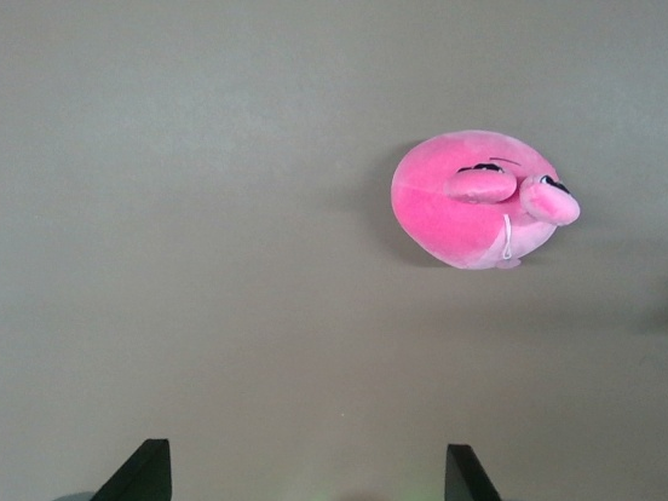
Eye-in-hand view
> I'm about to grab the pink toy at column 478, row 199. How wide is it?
In reality, the pink toy at column 478, row 199 is 156 millimetres wide.
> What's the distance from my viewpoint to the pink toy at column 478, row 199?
The distance between the camera and the pink toy at column 478, row 199 comes out to 429 millimetres.
